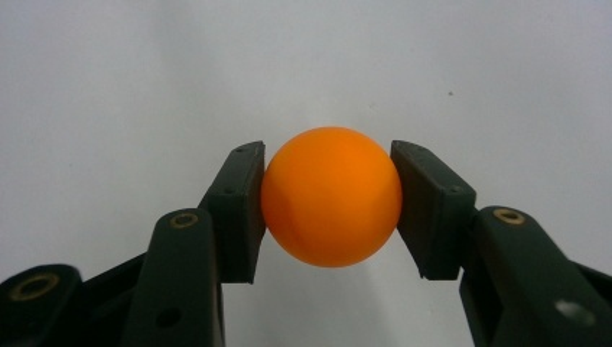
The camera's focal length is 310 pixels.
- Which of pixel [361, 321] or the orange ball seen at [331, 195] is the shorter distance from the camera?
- Going with the orange ball seen at [331, 195].
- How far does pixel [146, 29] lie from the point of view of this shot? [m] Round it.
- Around 0.20 meters.
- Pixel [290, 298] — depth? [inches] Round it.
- Maybe 7 inches.
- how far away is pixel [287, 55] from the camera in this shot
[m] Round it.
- About 0.19 meters from the camera.
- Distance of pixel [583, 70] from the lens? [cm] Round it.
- About 18 centimeters.
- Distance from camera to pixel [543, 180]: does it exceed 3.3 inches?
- yes
